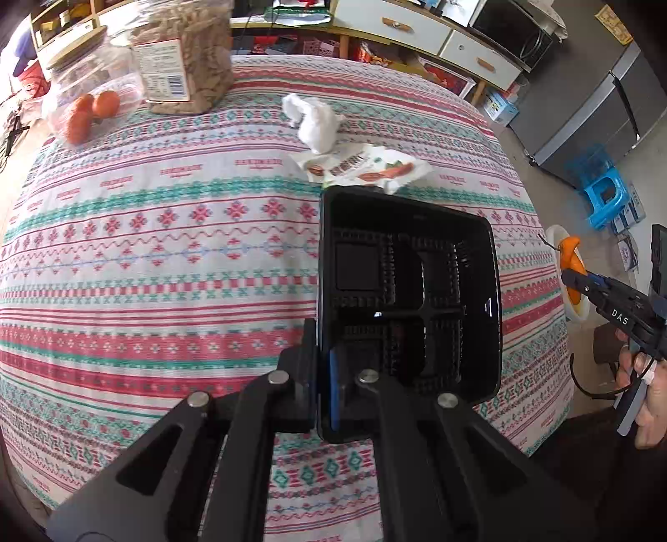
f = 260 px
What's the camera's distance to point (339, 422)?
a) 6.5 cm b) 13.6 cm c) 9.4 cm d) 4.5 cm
a
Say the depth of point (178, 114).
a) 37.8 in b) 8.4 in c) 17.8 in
b
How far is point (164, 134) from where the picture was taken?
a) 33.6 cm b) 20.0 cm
b
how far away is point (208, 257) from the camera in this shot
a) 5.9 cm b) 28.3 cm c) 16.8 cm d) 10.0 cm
c
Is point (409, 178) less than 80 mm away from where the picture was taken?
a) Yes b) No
b
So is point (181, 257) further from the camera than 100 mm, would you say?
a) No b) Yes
b
